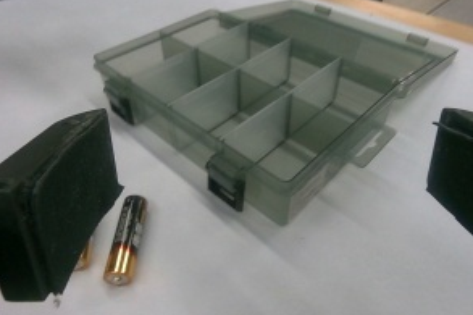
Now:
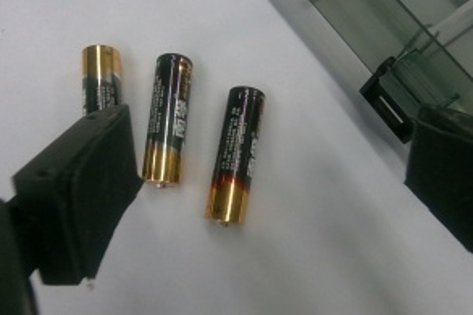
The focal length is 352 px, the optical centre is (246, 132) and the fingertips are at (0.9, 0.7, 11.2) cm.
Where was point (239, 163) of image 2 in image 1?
[126, 236]
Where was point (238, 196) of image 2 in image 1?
[125, 256]
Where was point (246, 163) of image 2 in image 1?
[132, 236]
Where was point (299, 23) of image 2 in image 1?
[172, 163]
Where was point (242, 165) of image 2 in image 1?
[129, 237]
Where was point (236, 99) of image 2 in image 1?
[126, 202]
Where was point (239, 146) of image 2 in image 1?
[127, 226]
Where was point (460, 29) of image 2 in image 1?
[268, 148]
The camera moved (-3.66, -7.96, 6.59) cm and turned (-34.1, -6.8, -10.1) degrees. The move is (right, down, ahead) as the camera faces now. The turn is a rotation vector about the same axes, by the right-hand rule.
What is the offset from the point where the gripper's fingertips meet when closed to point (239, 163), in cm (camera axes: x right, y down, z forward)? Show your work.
In image 1: (126, 236)
Lens distortion: small
Corrected for the turn = (126, 236) rotated by (34.1, 6.8, 10.1) degrees = (173, 2)
Parallax in y = 2 − 163 = -161 px
Pixels from centre = 2 − 132 = -130 px
Depth = (focal length × move down − pixels from centre × move ahead) ÷ parallax = (352 × (-7.96) − (-130) × 6.59) ÷ (-161) = (-2801.92 − (-856.7)) ÷ (-161) = -1945.22 ÷ (-161) = 12.1 cm
Right of the camera = (x − centre x) × depth ÷ focal length = (239 − 246) × 12.1 ÷ 352 = -0.2 cm
Down from the camera = (y − centre y) × depth ÷ focal length = (163 − 132) × 12.1 ÷ 352 = 1.1 cm
From the fingertips = (right, down, depth) − fingertips = (-0.2, 1.1, 12.1) − (0.9, 0.7, 11.2) = (-1.1, 0.4, 0.9) cm
Is that point where the fingertips would close? maybe
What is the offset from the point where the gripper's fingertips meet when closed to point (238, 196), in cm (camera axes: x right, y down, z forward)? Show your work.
In image 1: (125, 256)
Lens distortion: small
Corrected for the turn = (125, 256) rotated by (34.1, 6.8, 10.1) degrees = (171, 21)
Parallax in y = 21 − 196 = -175 px
Pixels from centre = 21 − 132 = -111 px
Depth = (focal length × move down − pixels from centre × move ahead) ÷ parallax = (352 × (-7.96) − (-111) × 6.59) ÷ (-175) = (-2801.92 − (-731.49)) ÷ (-175) = -2070.43 ÷ (-175) = 11.8 cm
Right of the camera = (x − centre x) × depth ÷ focal length = (238 − 246) × 11.8 ÷ 352 = -0.3 cm
Down from the camera = (y − centre y) × depth ÷ focal length = (196 − 132) × 11.8 ÷ 352 = 2.1 cm
From the fingertips = (right, down, depth) − fingertips = (-0.3, 2.1, 11.8) − (0.9, 0.7, 11.2) = (-1.2, 1.4, 0.6) cm
Is that point where the fingertips would close? maybe
